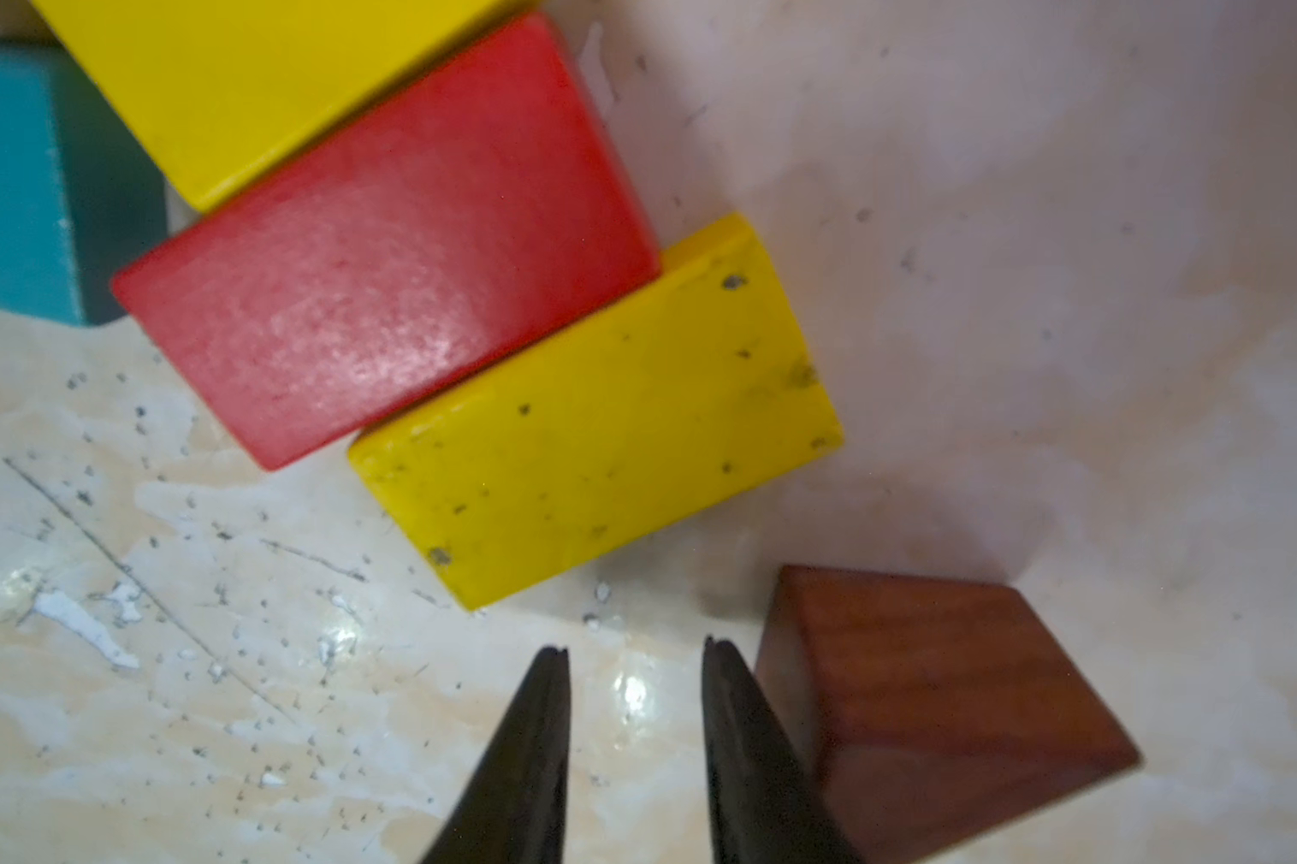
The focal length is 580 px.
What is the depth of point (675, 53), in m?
0.075
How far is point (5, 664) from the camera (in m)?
0.115
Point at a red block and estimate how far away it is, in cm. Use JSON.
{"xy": [451, 230], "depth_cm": 6.9}
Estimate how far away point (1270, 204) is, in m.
0.083
